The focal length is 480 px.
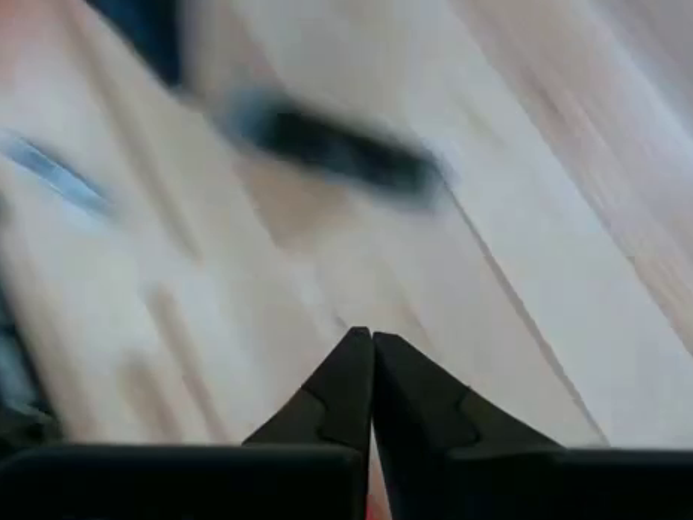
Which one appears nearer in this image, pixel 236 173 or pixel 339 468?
pixel 339 468

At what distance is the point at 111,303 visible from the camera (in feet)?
0.94

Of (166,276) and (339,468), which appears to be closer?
(339,468)

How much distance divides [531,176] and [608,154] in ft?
0.10

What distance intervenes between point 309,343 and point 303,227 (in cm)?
5.9

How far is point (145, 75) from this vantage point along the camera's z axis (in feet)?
0.93

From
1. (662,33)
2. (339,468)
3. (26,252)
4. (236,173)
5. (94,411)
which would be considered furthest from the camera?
(26,252)

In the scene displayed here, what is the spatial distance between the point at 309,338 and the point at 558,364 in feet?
0.38

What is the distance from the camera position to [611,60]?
0.20m

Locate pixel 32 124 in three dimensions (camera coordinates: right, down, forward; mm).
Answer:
(-209, -90, 312)

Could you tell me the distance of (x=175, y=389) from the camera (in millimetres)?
271

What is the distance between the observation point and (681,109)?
0.642 ft

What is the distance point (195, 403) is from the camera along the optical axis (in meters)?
0.27

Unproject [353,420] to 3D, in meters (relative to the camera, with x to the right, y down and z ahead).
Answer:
(0.001, 0.021, 0.064)

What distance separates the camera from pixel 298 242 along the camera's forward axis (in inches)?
9.77

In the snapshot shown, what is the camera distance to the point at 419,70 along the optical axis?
230mm

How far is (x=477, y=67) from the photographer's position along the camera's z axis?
0.726 feet

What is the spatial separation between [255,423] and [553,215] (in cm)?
17.8

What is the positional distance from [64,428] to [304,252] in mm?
197

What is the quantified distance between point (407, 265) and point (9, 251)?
27.1 cm

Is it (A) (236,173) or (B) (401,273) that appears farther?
(A) (236,173)

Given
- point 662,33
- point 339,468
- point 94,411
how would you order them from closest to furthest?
point 339,468
point 662,33
point 94,411

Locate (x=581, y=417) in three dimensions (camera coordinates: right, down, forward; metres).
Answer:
(0.098, 0.066, 0.205)
